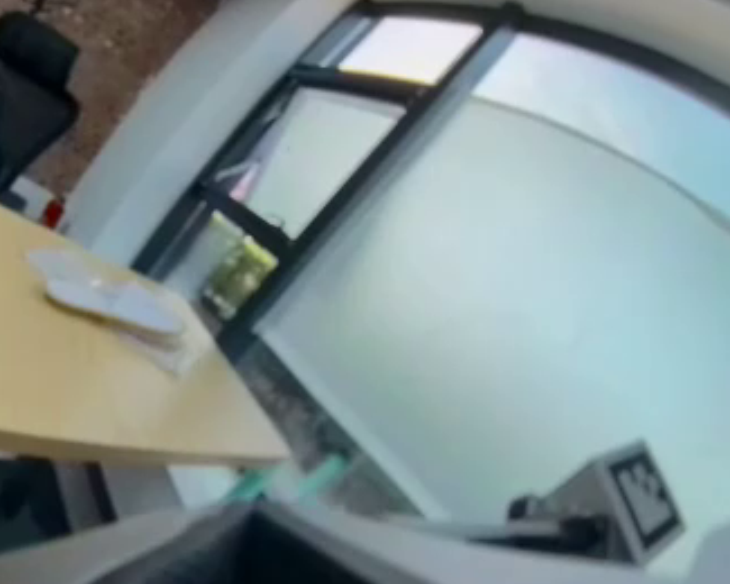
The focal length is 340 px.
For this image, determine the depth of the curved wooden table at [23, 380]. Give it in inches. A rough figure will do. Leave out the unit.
9
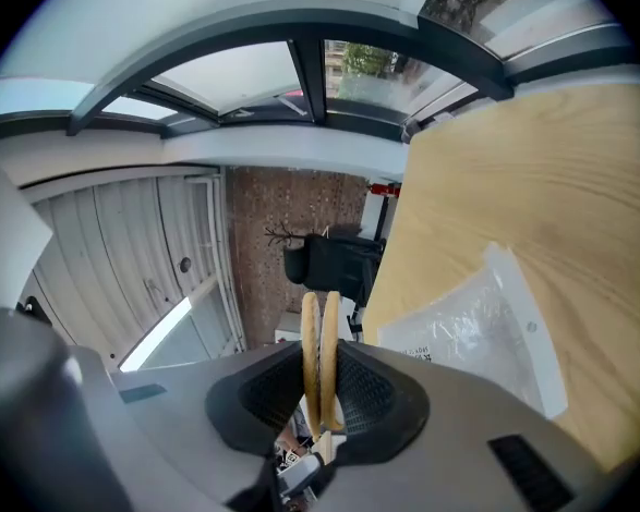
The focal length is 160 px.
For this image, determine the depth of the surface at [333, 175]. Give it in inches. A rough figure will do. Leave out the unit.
88
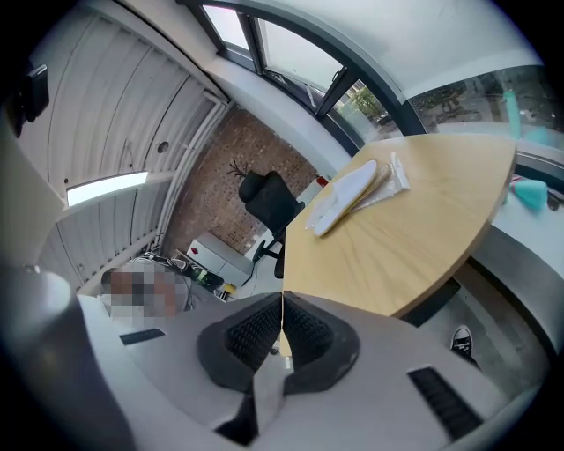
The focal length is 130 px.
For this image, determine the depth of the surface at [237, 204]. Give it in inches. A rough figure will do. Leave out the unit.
110
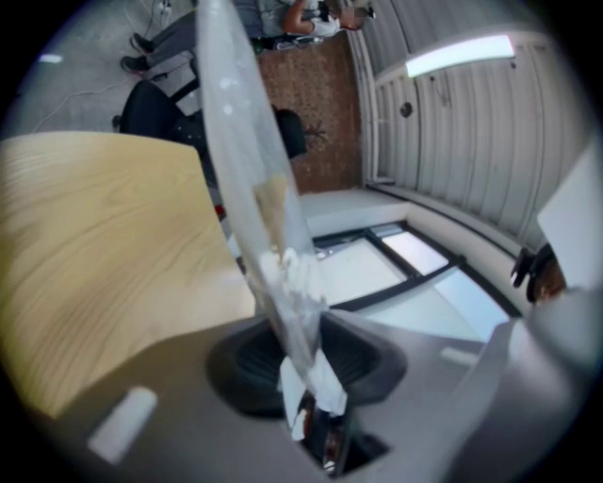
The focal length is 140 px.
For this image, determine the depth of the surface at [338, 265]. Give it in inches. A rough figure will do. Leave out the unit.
56
